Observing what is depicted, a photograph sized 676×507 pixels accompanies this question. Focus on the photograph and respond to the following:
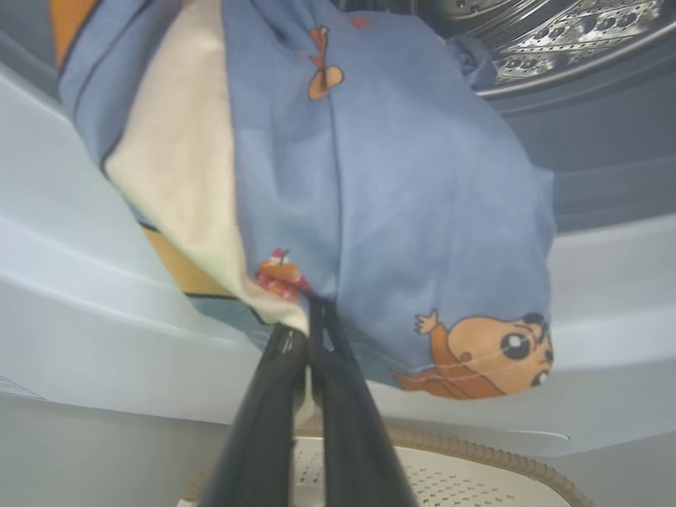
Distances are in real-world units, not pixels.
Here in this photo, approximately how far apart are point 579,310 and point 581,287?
0.016 meters

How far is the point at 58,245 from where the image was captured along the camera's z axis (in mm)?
125

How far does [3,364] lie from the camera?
20.7 centimetres

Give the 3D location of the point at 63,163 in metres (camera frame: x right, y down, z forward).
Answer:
(-0.087, -0.029, 0.104)

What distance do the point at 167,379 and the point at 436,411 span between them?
176 mm

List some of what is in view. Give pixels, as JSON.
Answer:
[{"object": "steel drum", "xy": [579, 32]}]

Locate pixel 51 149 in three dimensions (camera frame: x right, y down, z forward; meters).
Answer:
(-0.089, -0.032, 0.100)

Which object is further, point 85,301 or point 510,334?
point 85,301

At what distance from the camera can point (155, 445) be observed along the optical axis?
12.28 inches

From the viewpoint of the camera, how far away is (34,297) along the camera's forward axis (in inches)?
5.19

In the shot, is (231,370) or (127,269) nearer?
(127,269)

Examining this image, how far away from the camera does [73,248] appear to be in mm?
128

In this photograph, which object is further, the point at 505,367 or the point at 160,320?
the point at 160,320

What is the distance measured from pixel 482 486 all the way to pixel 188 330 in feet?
0.830

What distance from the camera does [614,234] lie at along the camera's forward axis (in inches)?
4.58

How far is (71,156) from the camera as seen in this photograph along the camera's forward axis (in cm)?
10.2

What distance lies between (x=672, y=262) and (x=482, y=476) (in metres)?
0.215

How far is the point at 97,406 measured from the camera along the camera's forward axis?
28.8 centimetres
